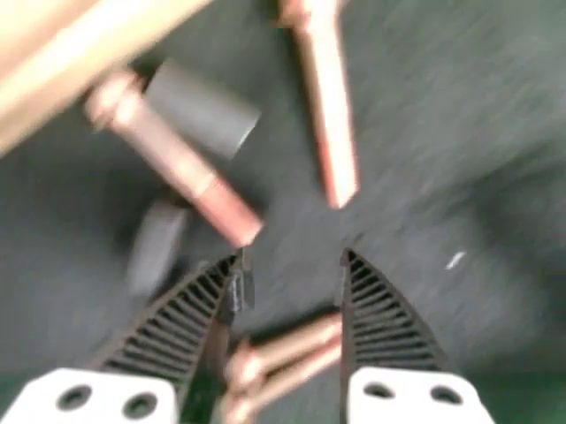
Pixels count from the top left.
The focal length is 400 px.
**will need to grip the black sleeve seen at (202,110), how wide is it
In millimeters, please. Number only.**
19

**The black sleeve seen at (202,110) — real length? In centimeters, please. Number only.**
3.4

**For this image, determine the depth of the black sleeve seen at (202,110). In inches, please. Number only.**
5.0

